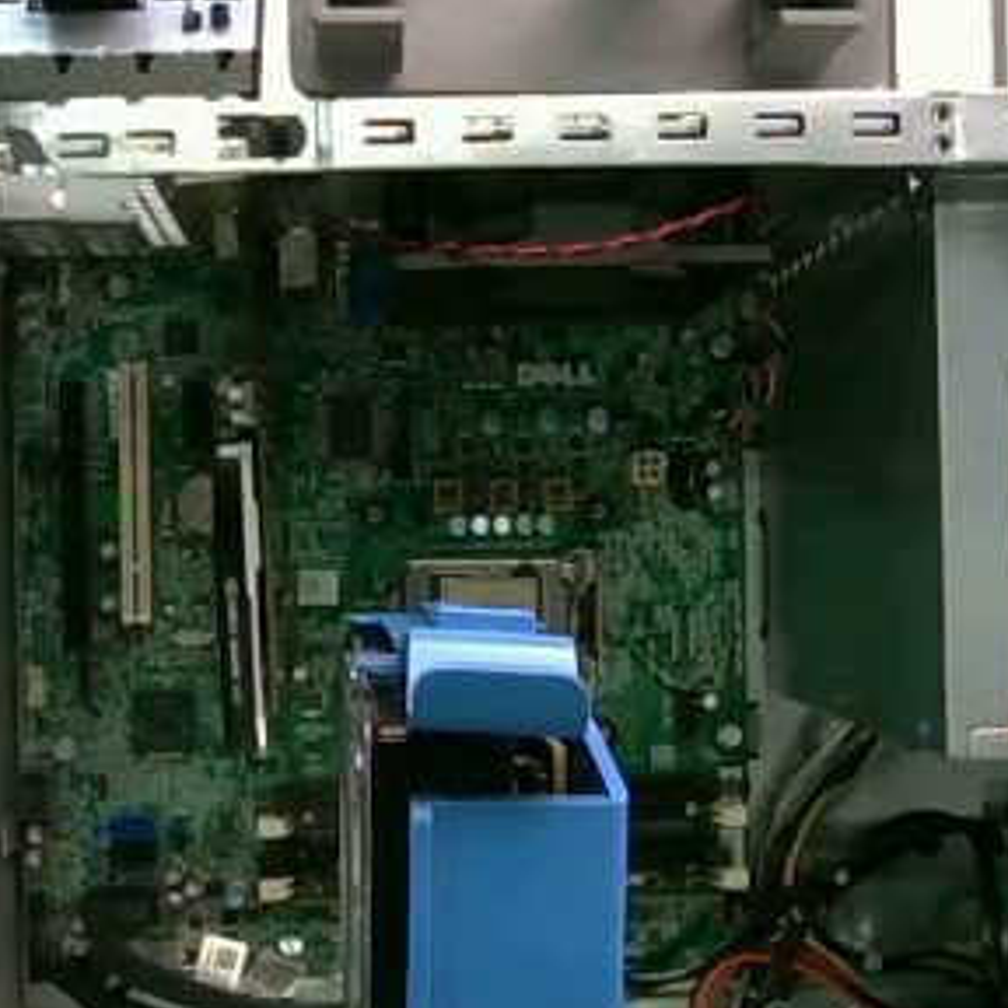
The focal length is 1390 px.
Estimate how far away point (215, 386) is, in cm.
46.0
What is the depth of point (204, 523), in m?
0.456
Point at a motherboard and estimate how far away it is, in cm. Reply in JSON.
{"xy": [257, 453], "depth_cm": 39.7}
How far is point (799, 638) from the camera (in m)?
0.438
